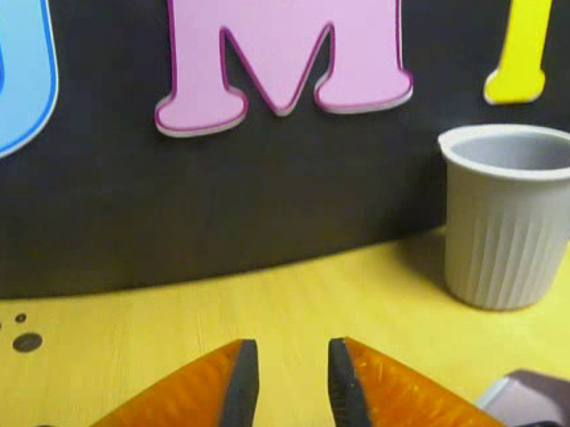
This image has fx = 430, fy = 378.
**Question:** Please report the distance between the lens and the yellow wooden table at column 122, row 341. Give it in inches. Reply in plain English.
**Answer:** The camera sees the yellow wooden table at column 122, row 341 at a depth of 24.2 in.

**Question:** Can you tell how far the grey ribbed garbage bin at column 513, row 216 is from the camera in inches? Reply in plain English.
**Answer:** The photo places the grey ribbed garbage bin at column 513, row 216 at a depth of 19.5 in.

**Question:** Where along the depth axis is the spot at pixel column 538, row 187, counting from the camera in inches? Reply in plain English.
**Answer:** The camera sees the spot at pixel column 538, row 187 at a depth of 18.2 in.

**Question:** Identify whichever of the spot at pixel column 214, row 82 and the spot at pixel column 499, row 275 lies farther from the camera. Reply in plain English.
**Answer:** Measured from the camera, the farther of the spot at pixel column 214, row 82 and the spot at pixel column 499, row 275 is the spot at pixel column 499, row 275.

